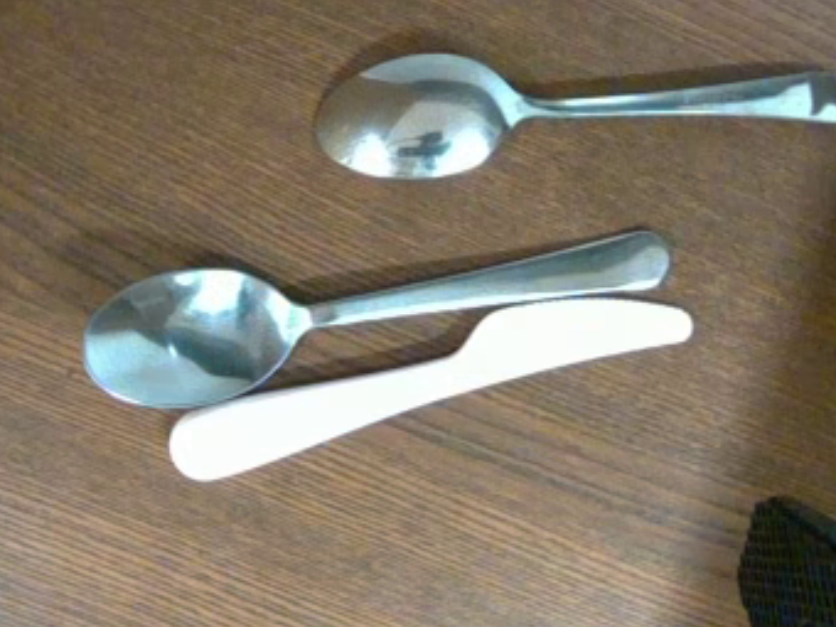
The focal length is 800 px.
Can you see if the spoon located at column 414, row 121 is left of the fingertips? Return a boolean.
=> false
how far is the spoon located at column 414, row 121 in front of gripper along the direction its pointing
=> 7.4 in
